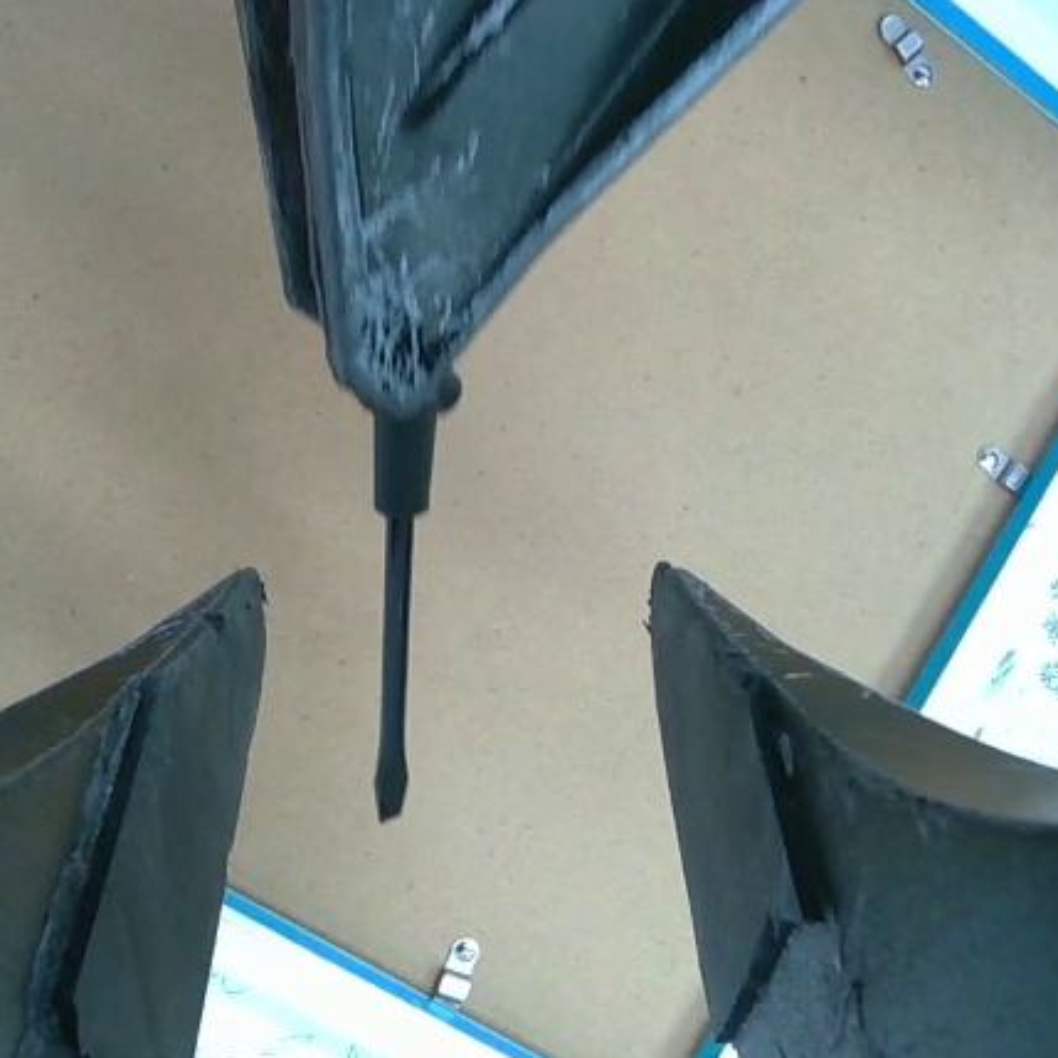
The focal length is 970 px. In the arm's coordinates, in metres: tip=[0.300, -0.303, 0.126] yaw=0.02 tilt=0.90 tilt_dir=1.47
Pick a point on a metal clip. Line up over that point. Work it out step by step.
Metal clip: pixel (901, 38)
Where the gripper would land: (401, 559)
Gap right in the image ≈ 0.143 m
Gap up in the image ≈ 0.146 m
Image right, in the arm's axes = (cos(yaw), sin(yaw)) = (cos(0.02), sin(0.02)) = (1.000, 0.020)
Image up, in the arm's axes = (-sin(yaw), cos(yaw)) = (-0.020, 1.000)
Move = gap right · image right + gap up · image up = 0.143 · (1.000, 0.020) + 0.146 · (-0.020, 1.000) = (0.140, 0.149) m
Goal = tip + move = (0.300, -0.303) + (0.140, 0.149) = (0.440, -0.154) m
Distance to move = √(0.140² + 0.149²) = 0.204 m
Lined up before the move (within 0.02 m)? 0.204 ≥ 0.02, so no
